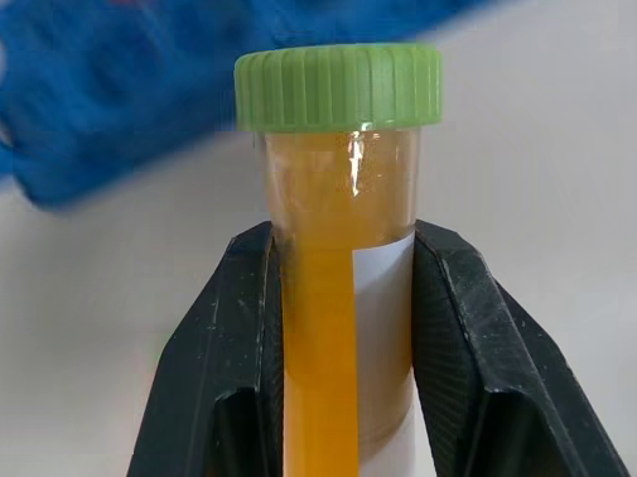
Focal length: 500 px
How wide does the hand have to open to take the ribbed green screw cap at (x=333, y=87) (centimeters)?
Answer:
1.2 cm
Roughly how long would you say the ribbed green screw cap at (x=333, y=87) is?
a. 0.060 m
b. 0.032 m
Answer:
b
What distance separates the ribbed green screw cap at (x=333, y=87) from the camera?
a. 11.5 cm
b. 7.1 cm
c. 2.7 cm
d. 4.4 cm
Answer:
b
